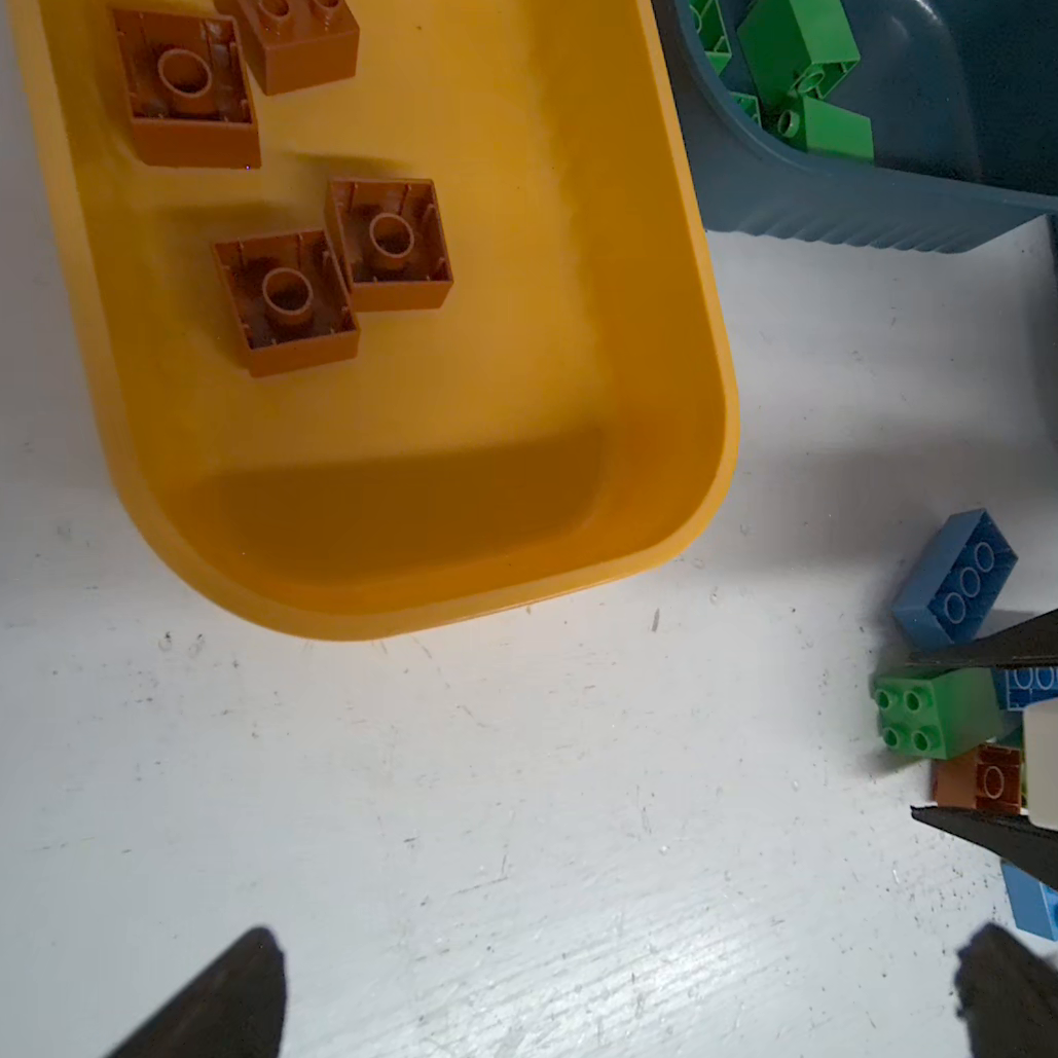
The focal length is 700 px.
Is the green lego located at x=937, y=713's pixel x-coordinate greater than half the image width? Answer: yes
If the robot turned its wrist camera as little as possible so that the green brick located at x=827, y=130 ended up dead centre, would it turn right or left? Answer: right
If a loop walks image rows from top to bottom, which of the green brick located at x=827, y=130 or the green lego located at x=937, y=713 does it hit first? Answer: the green brick
Which way must the camera pan, right or left, for the green lego located at x=937, y=713 to leave the frame without ever passing the middle? Answer: left
If y grows downward from the top of the photo, does the green brick located at x=827, y=130 have a smaller y than the blue brick located at x=944, y=600? Answer: yes
